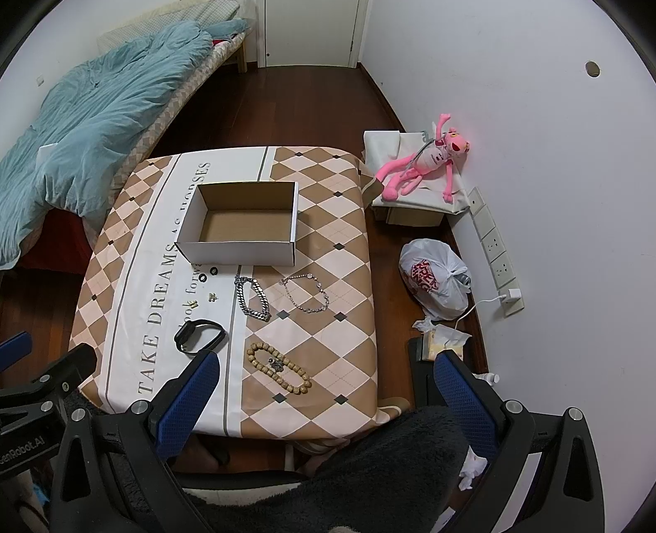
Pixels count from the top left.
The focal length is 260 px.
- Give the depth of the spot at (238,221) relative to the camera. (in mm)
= 434
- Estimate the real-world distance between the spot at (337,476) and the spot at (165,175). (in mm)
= 673
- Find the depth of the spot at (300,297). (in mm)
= 382
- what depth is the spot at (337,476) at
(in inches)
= 10.2
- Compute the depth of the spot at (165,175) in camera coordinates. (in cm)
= 48.5
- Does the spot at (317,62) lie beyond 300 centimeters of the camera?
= no
